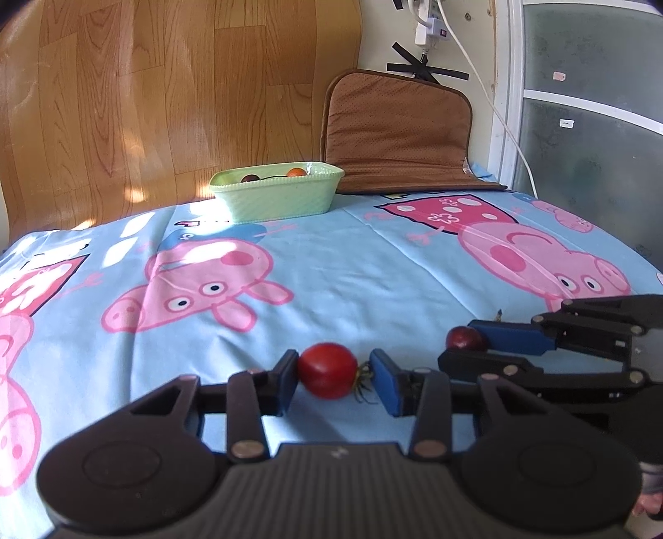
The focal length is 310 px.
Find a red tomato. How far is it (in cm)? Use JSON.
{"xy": [325, 367], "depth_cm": 13.8}
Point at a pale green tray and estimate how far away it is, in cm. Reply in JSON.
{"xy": [272, 199], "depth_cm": 35.5}
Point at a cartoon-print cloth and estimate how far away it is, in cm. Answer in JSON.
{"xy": [109, 311], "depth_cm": 20.5}
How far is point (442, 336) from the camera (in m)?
0.197
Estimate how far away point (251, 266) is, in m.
0.270
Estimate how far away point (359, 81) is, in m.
0.499
